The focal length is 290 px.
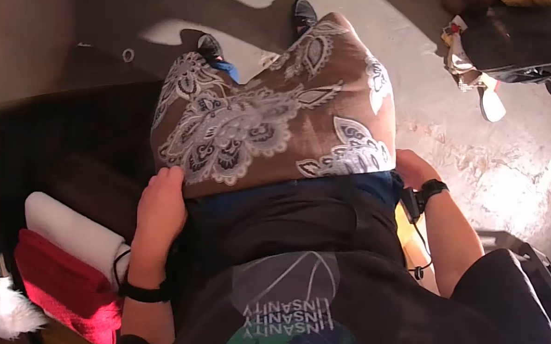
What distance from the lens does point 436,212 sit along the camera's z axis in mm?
446

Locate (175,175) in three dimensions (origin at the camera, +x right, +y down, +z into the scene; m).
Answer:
(-0.161, 0.007, 0.441)

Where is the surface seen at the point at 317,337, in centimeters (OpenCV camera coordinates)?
(3.9, 15.5, 23.1)

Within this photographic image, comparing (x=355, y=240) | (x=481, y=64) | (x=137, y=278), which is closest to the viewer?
(x=355, y=240)

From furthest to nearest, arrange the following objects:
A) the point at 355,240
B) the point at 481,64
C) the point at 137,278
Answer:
1. the point at 481,64
2. the point at 137,278
3. the point at 355,240

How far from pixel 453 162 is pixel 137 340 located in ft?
4.574

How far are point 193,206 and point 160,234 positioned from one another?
0.239 ft

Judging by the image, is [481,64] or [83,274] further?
[481,64]

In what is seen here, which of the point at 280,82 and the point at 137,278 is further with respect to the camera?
the point at 280,82

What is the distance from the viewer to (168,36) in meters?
1.081

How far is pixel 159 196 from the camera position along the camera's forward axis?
411 mm

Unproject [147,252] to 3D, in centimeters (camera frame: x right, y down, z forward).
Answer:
(-18.5, 12.0, 37.2)

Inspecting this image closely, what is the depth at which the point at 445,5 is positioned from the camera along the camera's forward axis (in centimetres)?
91.2

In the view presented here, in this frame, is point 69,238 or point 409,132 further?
point 409,132

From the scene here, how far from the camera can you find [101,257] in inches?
17.59

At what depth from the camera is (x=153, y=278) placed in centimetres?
36.8

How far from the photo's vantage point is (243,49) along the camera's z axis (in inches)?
41.09

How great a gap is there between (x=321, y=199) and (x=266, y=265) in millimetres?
128

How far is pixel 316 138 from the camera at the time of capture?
440 millimetres

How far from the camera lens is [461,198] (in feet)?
4.150

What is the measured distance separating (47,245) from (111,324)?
20.4cm

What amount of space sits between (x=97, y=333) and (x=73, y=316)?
64mm

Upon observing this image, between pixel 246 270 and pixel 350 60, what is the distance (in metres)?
0.421
